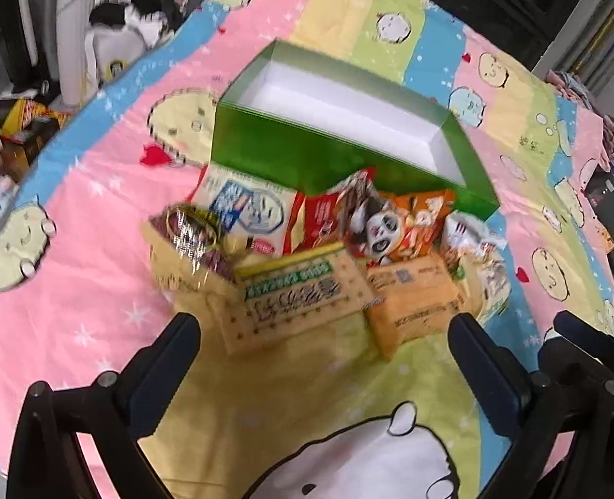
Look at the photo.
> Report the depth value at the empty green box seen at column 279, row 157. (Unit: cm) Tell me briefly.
The depth is 23.0 cm.
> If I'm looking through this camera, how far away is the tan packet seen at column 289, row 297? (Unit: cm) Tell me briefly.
About 18.2 cm from the camera.
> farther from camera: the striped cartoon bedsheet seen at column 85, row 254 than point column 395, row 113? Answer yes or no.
no
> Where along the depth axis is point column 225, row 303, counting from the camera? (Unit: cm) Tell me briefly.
17.4 cm or so.
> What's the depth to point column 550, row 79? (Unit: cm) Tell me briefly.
Somewhere near 62.2 cm.
